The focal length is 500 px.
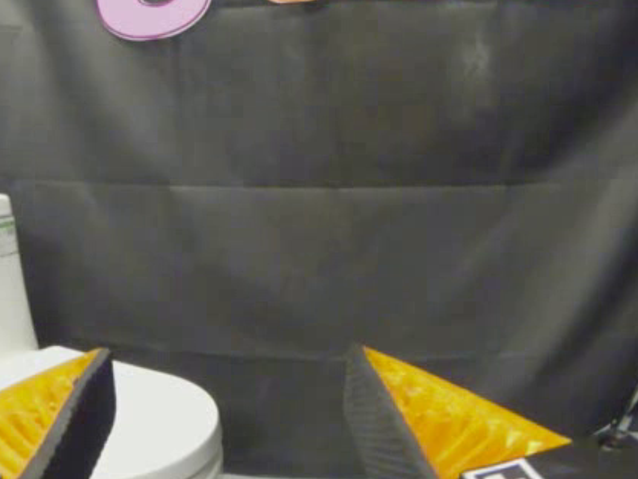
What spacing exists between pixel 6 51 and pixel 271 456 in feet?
3.749

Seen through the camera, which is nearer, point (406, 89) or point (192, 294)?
point (406, 89)

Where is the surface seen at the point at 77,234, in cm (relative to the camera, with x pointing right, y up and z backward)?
(-47.4, -0.2, -91.2)

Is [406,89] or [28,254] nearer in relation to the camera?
[406,89]

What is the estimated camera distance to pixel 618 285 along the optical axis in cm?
84.0

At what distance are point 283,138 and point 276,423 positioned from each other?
651 mm

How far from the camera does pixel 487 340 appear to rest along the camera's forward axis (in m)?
0.891

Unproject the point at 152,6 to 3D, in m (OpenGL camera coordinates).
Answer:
(-0.300, 0.488, -0.792)

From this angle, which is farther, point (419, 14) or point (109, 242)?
point (109, 242)

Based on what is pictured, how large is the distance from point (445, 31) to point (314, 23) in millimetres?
227

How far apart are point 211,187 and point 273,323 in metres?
0.311

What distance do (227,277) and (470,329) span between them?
46.3 centimetres

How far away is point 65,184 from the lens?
0.890 metres

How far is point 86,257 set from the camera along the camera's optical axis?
0.921m

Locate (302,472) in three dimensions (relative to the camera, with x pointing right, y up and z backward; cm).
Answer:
(-1.5, -59.2, -99.8)

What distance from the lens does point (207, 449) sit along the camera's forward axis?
49.1 cm

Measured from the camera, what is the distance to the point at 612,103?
30.23 inches

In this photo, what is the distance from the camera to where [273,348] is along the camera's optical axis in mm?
937

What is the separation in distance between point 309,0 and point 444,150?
1.225ft

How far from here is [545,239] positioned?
843 mm

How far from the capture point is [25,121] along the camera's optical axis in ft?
2.824
